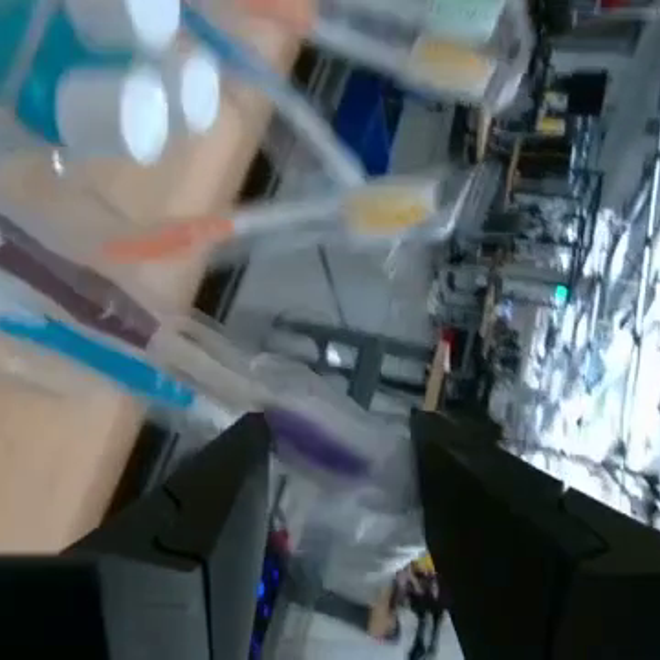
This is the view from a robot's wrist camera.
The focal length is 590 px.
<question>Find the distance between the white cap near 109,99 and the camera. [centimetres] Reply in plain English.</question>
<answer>The camera is separated from the white cap near 109,99 by 15.1 centimetres.</answer>
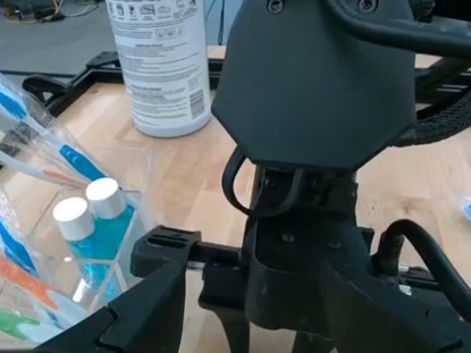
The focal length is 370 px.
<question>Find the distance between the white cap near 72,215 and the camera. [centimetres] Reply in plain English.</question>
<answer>The camera is separated from the white cap near 72,215 by 23.8 centimetres.</answer>
